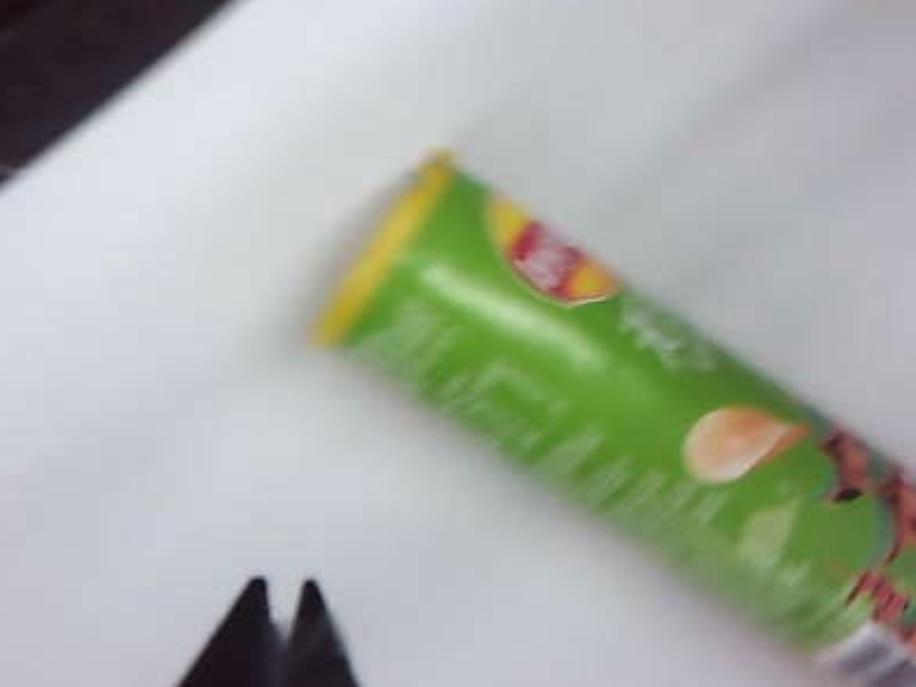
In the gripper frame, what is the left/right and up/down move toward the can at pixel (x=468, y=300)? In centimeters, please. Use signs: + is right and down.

3.0, 7.5

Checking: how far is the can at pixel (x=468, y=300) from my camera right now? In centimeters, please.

27.1

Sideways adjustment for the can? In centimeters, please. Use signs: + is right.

3.0

